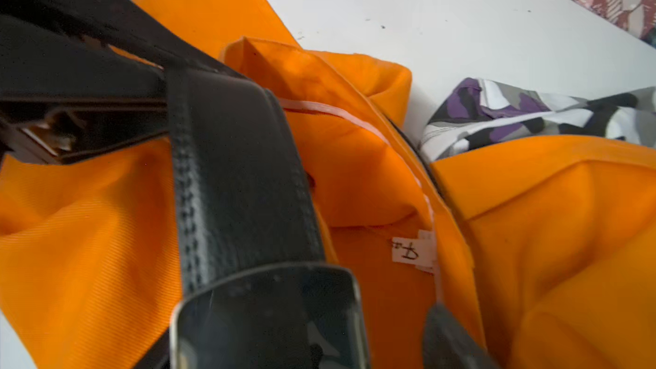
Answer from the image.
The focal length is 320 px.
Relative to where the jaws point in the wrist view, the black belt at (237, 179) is 4.4 cm up.
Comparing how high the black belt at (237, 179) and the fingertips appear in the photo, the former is higher.
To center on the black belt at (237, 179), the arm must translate left.
